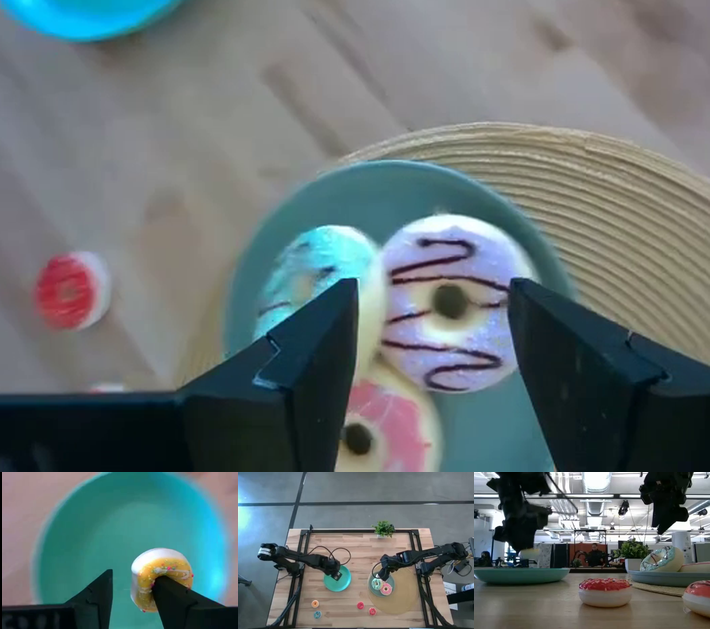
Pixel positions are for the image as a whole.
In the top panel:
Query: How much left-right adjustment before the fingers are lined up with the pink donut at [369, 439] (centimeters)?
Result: Left: 2.6 cm.
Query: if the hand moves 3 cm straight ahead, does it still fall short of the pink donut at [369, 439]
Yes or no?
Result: Yes.
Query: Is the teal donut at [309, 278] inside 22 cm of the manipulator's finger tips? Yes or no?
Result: Yes.
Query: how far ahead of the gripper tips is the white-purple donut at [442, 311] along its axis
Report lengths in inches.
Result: 3.3 in.
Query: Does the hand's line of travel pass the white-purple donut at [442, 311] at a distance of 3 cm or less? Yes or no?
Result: No.
